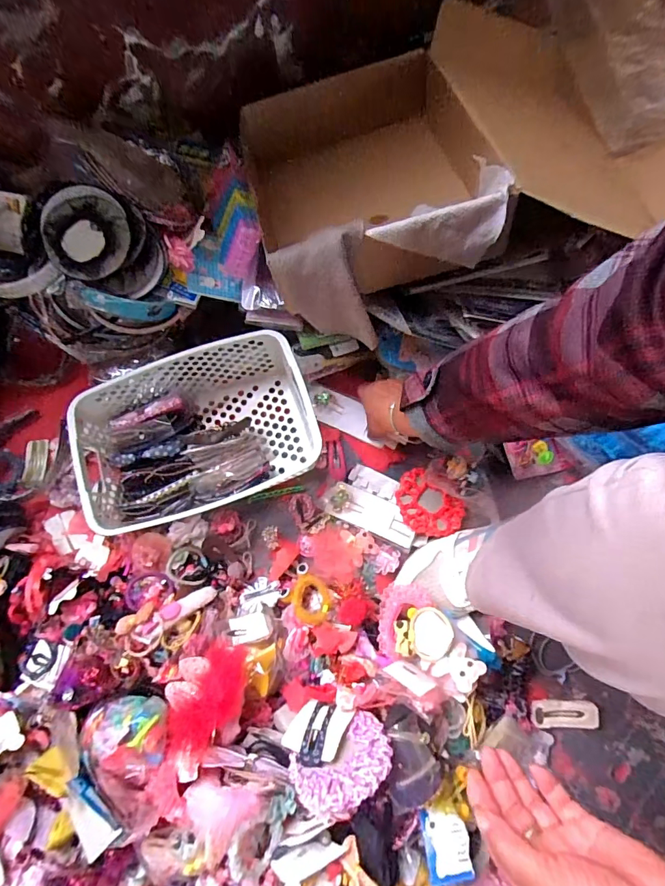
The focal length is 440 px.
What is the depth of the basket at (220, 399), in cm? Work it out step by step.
Edge pixels: (74, 473), (309, 394)
Physical span ≈ 32.6 cm
Apparent span = √((309 − 74)² + (473 − 394)²) = 248 px
Depth = focal length × physical span / apparent span = 440 × 32.6 / 248 = 57.8 cm
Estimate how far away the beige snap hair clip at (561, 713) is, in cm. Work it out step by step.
Edge pixels: (530, 714), (599, 715)
Physical span ≈ 8.1 cm
Apparent span = √((599 − 530)² + (715 − 714)²) = 69 px
Depth = focal length × physical span / apparent span = 440 × 8.1 / 69 = 51.7 cm
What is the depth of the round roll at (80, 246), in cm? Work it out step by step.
Edge pixels: (85, 184), (85, 282)
Physical span ≈ 11.3 cm
Apparent span = 282 − 184 = 98 px
Depth = focal length × physical span / apparent span = 440 × 11.3 / 98 = 50.7 cm
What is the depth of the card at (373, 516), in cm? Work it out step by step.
Edge pixels: (324, 492), (414, 534)
Physical span ≈ 13.2 cm
Apparent span = √((414 − 324)² + (534 − 492)²) = 99 px
Depth = focal length × physical span / apparent span = 440 × 13.2 / 99 = 58.7 cm
